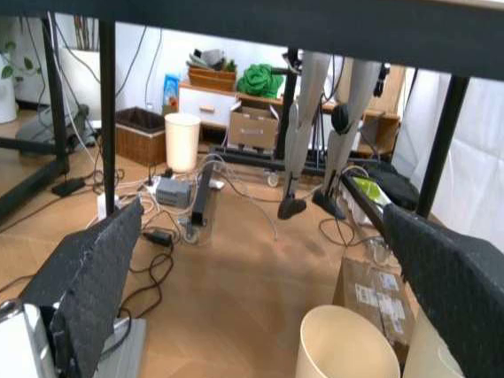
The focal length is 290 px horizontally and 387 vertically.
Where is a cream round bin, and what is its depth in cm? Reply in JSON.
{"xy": [347, 359], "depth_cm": 76.5}
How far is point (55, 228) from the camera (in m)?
1.333
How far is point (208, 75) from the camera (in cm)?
228.1
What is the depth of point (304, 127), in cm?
114.9
